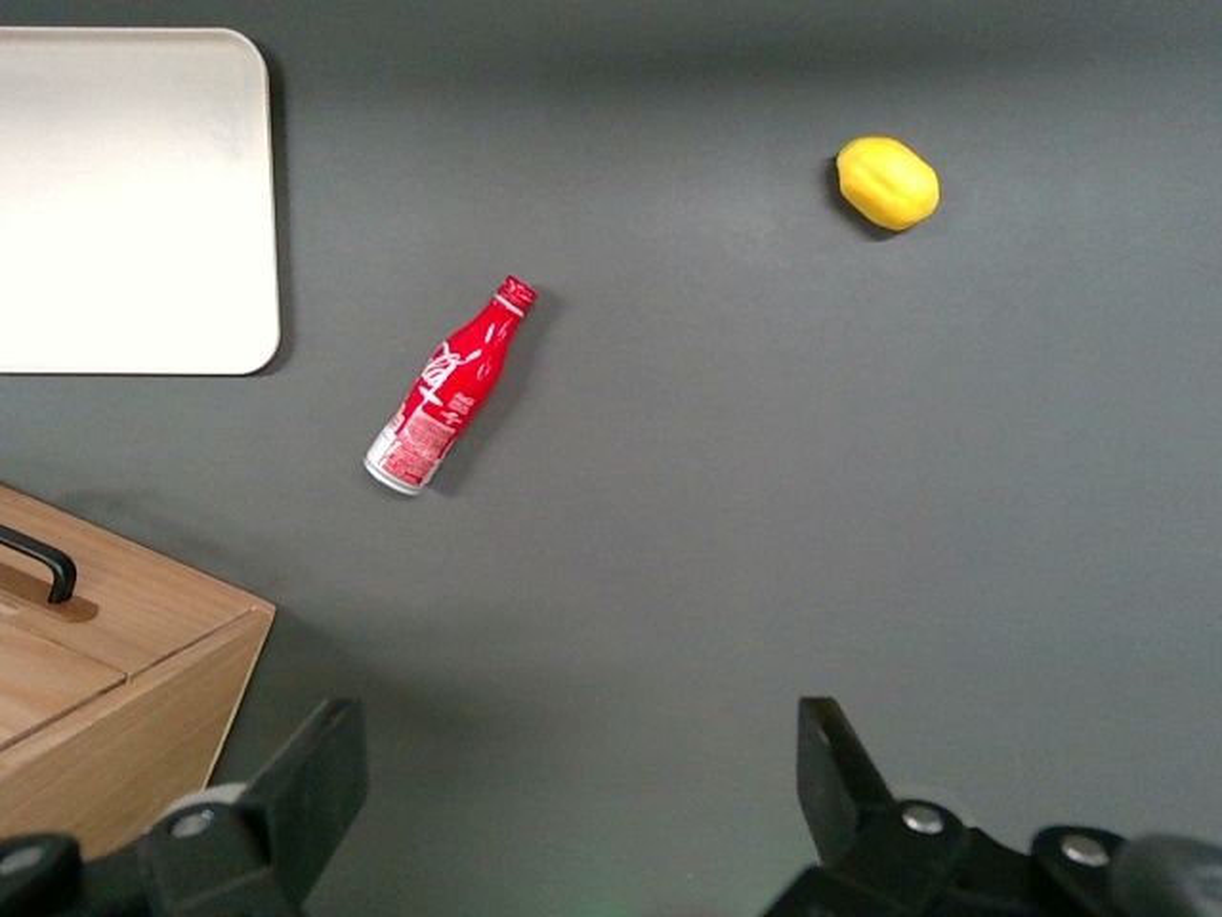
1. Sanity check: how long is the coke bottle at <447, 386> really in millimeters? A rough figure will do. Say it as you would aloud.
One hundred ninety-one millimetres
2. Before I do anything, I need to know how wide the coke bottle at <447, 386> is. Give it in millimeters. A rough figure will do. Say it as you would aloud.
Fifty-two millimetres
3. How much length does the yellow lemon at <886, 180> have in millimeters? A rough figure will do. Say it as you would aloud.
Eighty-three millimetres
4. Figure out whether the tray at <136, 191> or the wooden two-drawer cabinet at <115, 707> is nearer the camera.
The wooden two-drawer cabinet
